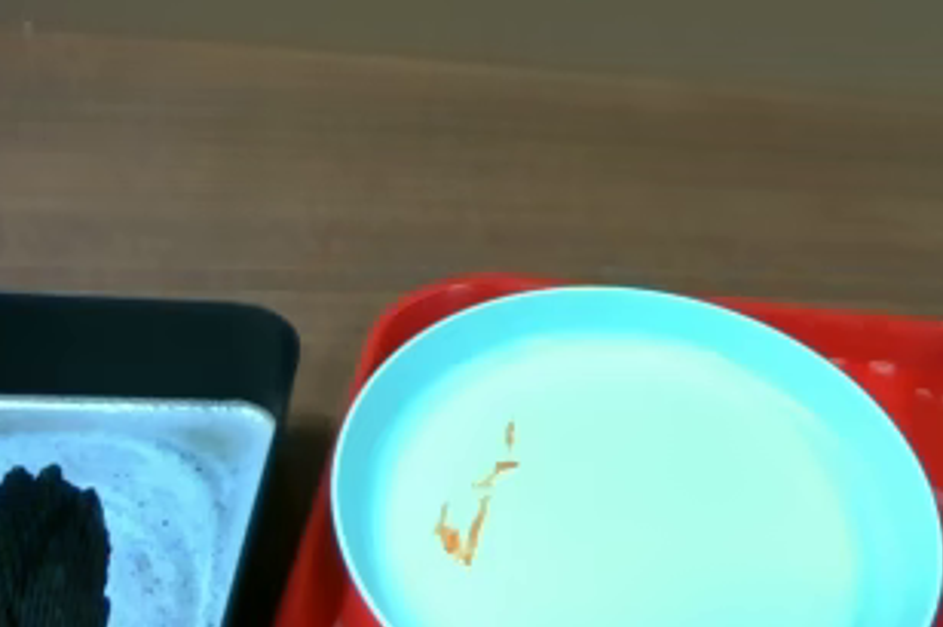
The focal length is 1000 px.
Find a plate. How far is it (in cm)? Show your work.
Position in the image: (638, 518)
Opposite edges: (335, 509), (935, 509)
Size in the image = 935 - 335 = 600 px
Physical size ~ 17.9 cm
Distance = focal length * physical size / size in the image = 1000 * 17.9 / 600 = 29.8 cm
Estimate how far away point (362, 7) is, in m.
0.582
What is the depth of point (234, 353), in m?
0.320
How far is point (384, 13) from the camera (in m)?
0.585
